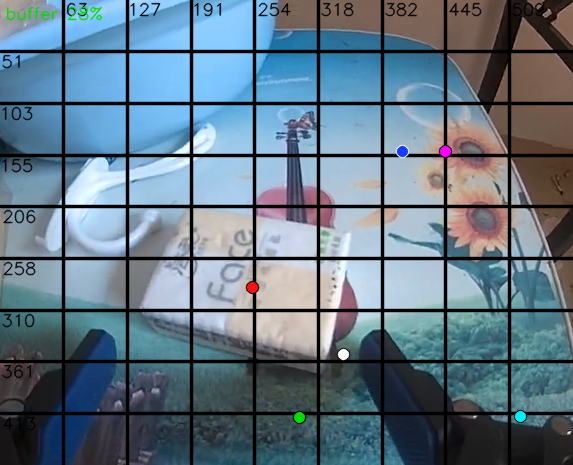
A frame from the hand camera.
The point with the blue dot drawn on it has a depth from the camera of 0.183 meters.
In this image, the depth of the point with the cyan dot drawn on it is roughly 0.105 meters.
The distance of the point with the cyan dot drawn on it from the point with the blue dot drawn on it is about 0.136 meters.
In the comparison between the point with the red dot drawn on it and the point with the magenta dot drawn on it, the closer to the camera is the point with the red dot drawn on it.
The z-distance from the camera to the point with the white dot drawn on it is 0.124 meters.
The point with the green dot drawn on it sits 0.111 meters from the camera.
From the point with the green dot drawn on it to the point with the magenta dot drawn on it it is 0.150 meters.
